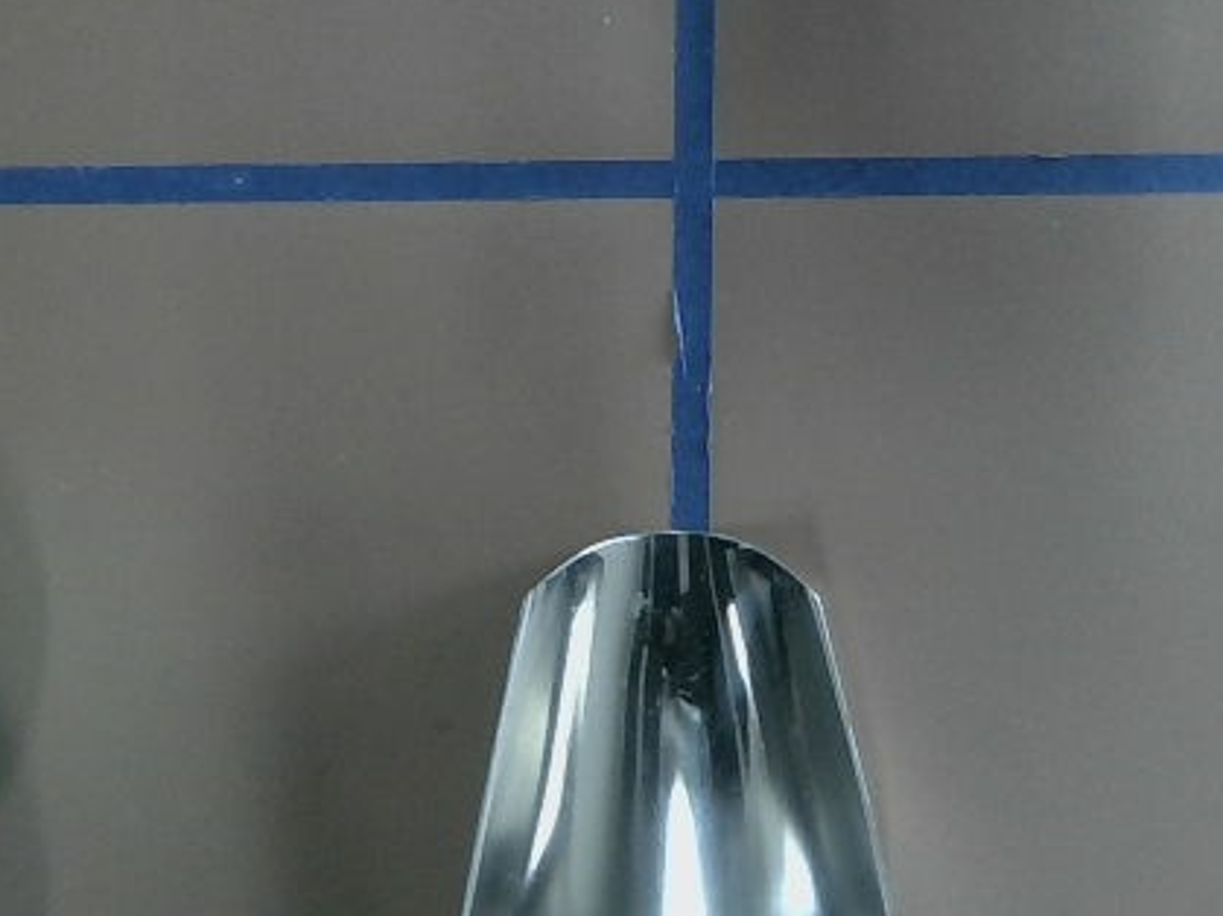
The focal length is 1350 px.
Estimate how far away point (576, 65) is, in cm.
34.8
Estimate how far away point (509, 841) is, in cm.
31.3
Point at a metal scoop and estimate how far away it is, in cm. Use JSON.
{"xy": [675, 897], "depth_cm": 31.0}
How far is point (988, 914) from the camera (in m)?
0.331
